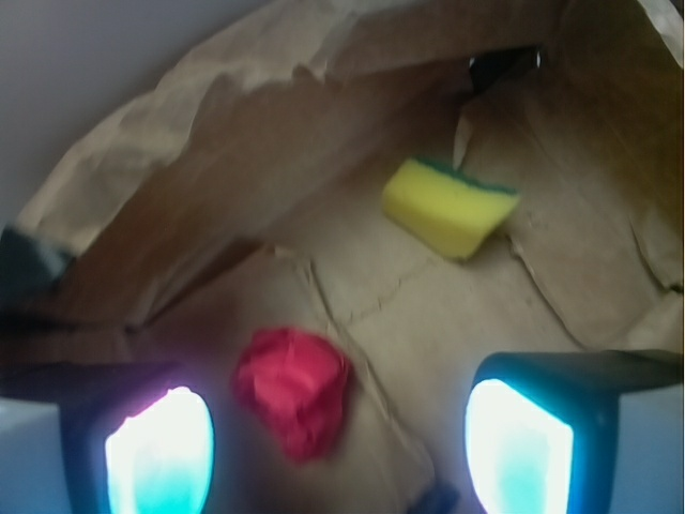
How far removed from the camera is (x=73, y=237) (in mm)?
95

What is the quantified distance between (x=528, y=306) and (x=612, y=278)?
0.163ft

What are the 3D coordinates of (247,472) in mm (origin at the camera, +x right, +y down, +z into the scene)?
(-39, 106, 173)

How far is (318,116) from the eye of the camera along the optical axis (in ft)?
0.563

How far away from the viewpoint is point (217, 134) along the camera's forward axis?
0.484 ft

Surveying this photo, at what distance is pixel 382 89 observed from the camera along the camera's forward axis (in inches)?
7.17

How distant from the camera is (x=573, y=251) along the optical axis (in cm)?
18.6

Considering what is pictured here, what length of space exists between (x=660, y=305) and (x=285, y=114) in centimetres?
21.2

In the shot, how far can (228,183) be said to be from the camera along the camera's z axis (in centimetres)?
17.1

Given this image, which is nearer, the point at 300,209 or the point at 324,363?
the point at 324,363

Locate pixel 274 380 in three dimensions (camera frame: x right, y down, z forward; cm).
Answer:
(-2.1, 4.8, 14.2)

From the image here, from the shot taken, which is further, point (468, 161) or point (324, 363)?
point (468, 161)

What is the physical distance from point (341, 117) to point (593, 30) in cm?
11.5

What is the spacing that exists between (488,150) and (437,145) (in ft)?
0.096

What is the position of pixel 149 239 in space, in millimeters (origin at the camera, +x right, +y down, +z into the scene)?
(-80, -10, 159)

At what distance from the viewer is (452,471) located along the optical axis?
164mm

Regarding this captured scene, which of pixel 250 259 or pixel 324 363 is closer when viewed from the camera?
pixel 324 363

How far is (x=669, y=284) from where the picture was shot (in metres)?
0.166

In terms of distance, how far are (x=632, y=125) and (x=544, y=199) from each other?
0.055 metres

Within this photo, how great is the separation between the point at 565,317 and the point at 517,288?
0.092ft

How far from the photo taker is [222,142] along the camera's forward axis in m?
0.152
